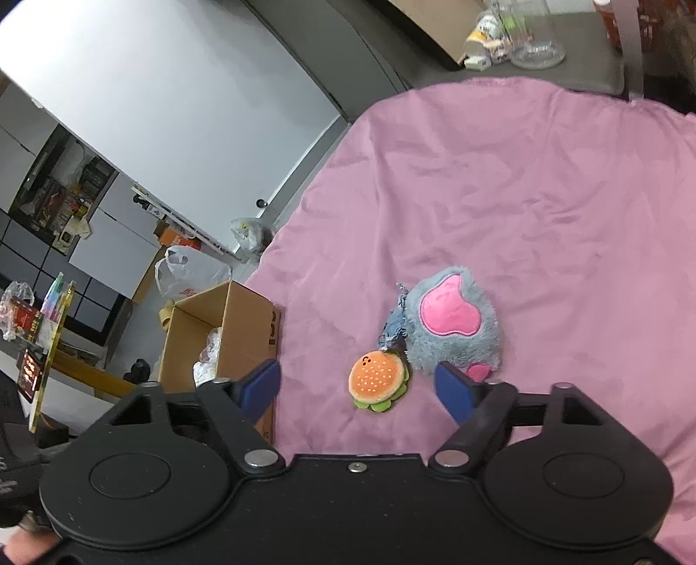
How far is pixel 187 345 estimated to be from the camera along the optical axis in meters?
0.454

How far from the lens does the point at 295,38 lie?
113.5 centimetres

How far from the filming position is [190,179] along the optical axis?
3.906ft

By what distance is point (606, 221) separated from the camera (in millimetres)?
238

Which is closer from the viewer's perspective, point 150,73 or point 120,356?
point 150,73

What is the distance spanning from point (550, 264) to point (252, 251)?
4.114 ft

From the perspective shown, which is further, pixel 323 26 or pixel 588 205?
pixel 323 26

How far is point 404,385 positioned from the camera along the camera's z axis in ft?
0.955

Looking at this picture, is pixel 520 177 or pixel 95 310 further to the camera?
pixel 95 310

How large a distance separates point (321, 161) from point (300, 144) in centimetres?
13.7

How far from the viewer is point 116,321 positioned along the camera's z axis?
7.990 feet

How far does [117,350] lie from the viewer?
7.100 ft

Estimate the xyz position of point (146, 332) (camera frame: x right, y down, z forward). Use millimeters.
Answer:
(-1461, 310, 1884)

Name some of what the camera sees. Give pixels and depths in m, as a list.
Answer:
- grey plush [452, 321]: 0.226 m
- burger plush [379, 380]: 0.290 m

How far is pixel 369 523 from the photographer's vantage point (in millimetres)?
41

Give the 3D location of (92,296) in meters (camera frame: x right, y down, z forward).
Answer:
(-2.421, 0.085, 2.227)

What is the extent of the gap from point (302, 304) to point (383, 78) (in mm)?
1166

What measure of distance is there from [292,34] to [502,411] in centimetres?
160.0
